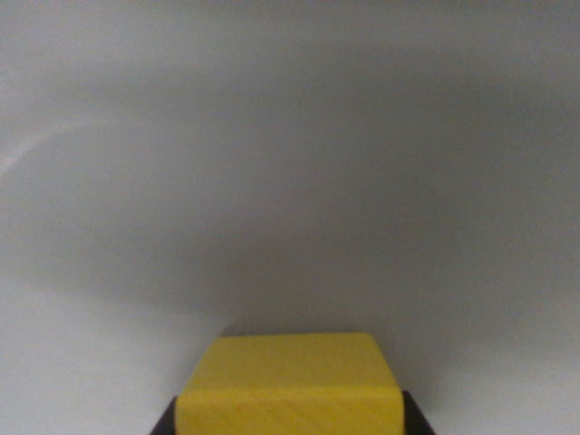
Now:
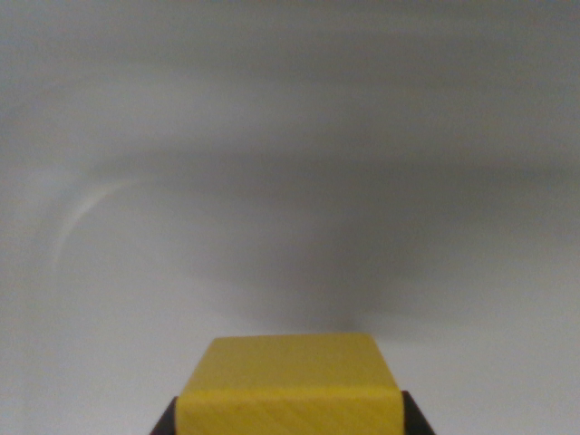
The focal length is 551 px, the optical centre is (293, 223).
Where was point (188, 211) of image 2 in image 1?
[148, 172]
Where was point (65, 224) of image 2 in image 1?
out of view
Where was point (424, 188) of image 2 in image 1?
[462, 141]
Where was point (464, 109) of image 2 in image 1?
[516, 35]
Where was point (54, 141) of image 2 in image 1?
out of view
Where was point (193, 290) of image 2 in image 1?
[155, 276]
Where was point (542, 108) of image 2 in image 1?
out of view
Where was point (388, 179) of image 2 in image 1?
[413, 130]
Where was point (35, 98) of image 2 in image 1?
out of view
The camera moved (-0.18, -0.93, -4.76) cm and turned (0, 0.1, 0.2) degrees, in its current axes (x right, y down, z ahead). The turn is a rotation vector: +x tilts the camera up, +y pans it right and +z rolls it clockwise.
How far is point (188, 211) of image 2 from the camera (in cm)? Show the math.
In image 1: (148, 172)
Lens distortion: small
Corrected for the turn = (148, 172) rotated by (0, -0.1, -0.2) degrees = (147, 172)
Shift in x = 147 − 188 = -41 px
Pixels from centre = 147 − 293 = -146 px
Depth = (focal length × move right − pixels from centre × move ahead) / shift = (551 × (-0.18) − (-146) × (-4.76)) / (-41) = (-99.18 − 694.96) / (-41) = -794.14 / (-41) = 19.4 cm
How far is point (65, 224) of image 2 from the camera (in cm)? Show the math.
In image 1: out of view, so can't triangulate
Depth by eye ≈ 19.7 cm
